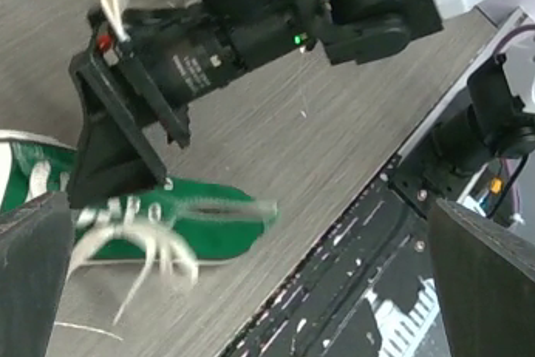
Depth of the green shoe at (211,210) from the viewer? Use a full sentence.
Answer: From the look of it, the green shoe at (211,210) is 475 millimetres from the camera.
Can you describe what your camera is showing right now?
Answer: A black robot arm reaches over a green lace-up shoe with white laces on a grey wood-grain surface, with more black equipment off to the right.
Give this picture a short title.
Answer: Robot Arm Lacing Up a Sneaker
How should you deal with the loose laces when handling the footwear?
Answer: Gently, without snagging or yanking them.
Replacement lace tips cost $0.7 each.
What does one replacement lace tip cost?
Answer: $0.7
